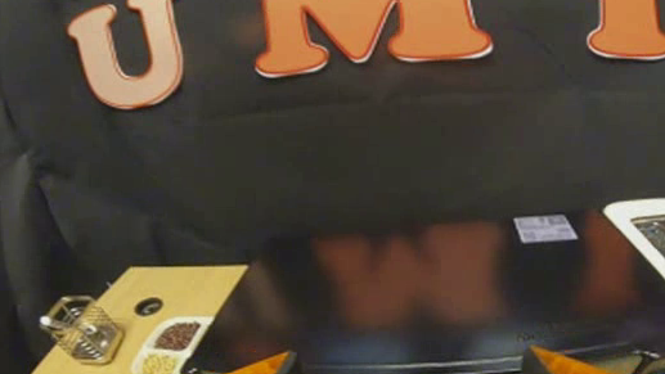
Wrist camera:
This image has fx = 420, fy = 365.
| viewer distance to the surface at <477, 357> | 9 inches |
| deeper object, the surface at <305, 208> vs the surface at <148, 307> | The surface at <305, 208> |
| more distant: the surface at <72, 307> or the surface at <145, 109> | The surface at <145, 109> |
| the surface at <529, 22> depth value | 23 inches |
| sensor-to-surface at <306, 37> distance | 27 inches |
